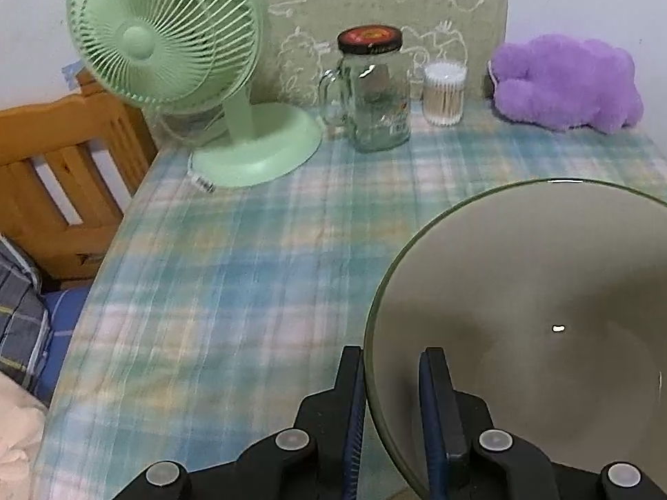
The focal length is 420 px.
The large grey-green bowl at (x=559, y=339) is the target; the vertical direction the cotton swab tub at (x=445, y=94) needs to travel in the image is down.
Pushing the green fan to the purple plush toy moves it, in depth from the camera, farther
The purple plush toy, compared to the green fan, appears on the right side in the image.
The side of the image the green fan must move toward to reach the cotton swab tub at (x=445, y=94) is the right.
Pushing the large grey-green bowl at (x=559, y=339) to the cotton swab tub at (x=445, y=94) moves it, in depth from the camera, farther
